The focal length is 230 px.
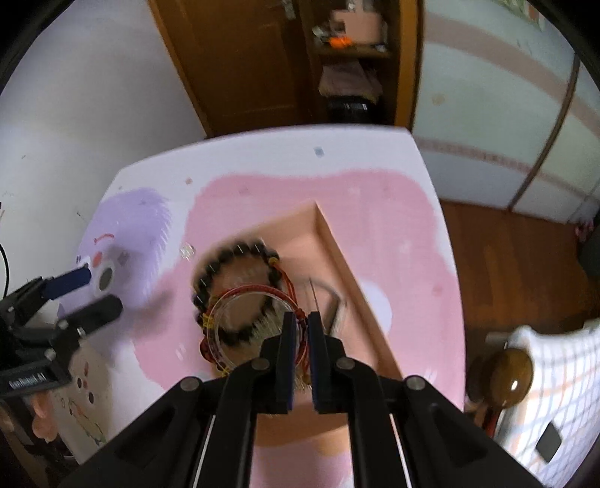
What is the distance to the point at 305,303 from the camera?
0.208 metres

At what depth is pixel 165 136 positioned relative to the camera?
1.090 m

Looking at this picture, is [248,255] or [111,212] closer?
[248,255]

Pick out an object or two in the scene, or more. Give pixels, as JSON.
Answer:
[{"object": "pink rectangular box", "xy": [357, 305]}]

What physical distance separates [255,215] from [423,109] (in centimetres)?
78.5

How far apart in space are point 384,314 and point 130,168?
0.596 meters

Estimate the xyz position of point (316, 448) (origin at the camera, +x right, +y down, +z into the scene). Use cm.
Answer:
(1.4, 16.2, 14.6)

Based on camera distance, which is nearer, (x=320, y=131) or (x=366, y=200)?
(x=366, y=200)

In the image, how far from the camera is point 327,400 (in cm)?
6.5

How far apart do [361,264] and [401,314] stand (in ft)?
0.205

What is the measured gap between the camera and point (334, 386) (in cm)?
7.3

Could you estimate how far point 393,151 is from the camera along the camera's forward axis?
295 millimetres

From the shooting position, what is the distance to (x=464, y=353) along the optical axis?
6.38 inches

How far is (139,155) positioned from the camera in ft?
3.036

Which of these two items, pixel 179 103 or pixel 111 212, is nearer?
pixel 111 212

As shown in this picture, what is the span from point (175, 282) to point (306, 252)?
0.158 m

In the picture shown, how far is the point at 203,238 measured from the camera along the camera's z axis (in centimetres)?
26.5

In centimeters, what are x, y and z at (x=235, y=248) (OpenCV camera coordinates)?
(-5.5, -0.9, 18.9)
